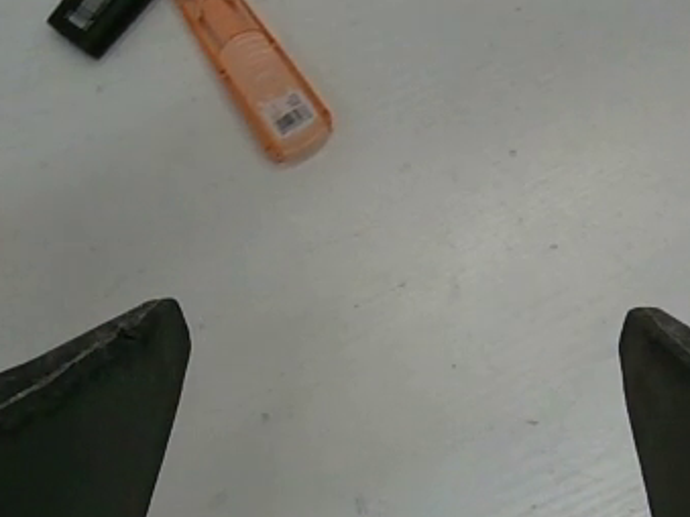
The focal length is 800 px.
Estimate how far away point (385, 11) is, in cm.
31.2
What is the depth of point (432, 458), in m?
0.281
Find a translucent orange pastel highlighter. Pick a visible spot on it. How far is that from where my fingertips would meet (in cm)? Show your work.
Where the fingertips would meet: pixel (399, 323), depth: about 14.9 cm
Translucent orange pastel highlighter: pixel (273, 94), depth: about 28.9 cm
Forward = object depth - fingertip depth = 28.9 - 14.9 = 14.0 cm
Right of the fingertips: about -5.1 cm
Down from the fingertips: about -6.7 cm
Distance = sqrt(forward^2 + right^2 + down^2) = sqrt(14.0^2 + (-5.1)^2 + (-6.7)^2) = 16.3 cm
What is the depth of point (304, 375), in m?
0.284
